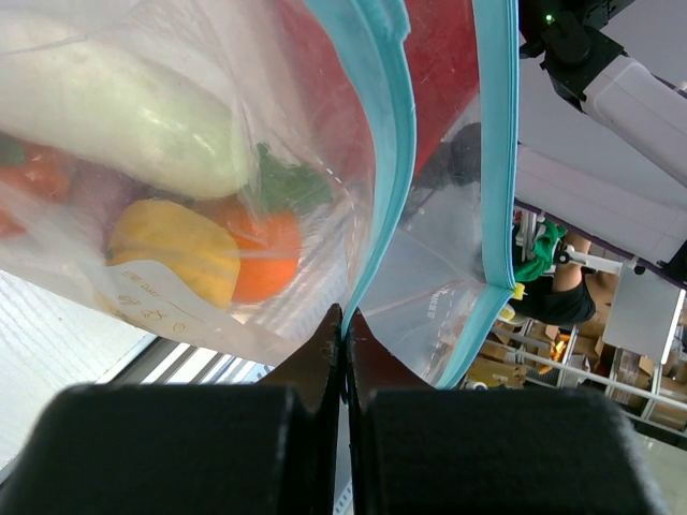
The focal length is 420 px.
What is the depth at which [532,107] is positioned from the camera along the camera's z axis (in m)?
0.734

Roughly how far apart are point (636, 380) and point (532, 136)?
11.219ft

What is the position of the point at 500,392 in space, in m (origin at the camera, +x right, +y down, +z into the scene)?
(0.013, 0.011, 0.034)

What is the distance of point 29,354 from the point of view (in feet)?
0.830

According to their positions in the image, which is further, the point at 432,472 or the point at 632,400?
the point at 632,400

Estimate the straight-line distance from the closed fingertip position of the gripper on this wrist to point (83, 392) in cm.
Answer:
11.7

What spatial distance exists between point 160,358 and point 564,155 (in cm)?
74.6

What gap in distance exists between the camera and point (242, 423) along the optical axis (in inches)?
1.28

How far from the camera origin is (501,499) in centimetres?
2.9

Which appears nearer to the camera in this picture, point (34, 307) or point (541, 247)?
point (34, 307)

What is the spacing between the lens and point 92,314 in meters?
0.280

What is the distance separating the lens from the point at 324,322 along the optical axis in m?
0.126

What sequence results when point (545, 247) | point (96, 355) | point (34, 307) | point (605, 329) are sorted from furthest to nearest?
point (545, 247)
point (605, 329)
point (96, 355)
point (34, 307)

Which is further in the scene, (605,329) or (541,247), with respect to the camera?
(541,247)

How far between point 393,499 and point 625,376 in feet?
13.489

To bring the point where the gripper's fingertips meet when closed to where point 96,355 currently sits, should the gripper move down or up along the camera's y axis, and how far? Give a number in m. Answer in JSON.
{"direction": "down", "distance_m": 0.053}

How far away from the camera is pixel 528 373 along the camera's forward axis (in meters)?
3.637

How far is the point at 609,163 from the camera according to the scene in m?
0.737

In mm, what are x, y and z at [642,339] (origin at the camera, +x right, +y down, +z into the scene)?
(681, 199, 952)

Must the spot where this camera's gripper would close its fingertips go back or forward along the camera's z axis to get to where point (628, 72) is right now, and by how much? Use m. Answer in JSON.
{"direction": "forward", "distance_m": 0.275}

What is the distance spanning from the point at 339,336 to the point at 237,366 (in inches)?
12.55

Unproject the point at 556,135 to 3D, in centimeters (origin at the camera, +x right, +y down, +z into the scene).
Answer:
(37.7, -21.0, 74.7)

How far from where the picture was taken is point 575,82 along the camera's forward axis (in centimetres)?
44.2

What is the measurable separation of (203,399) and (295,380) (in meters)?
0.051

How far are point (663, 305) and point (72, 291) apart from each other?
1.088 m

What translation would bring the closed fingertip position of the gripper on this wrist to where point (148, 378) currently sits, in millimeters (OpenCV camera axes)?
(-152, 80, 177)

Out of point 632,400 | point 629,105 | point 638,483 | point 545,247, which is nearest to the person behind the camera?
point 638,483
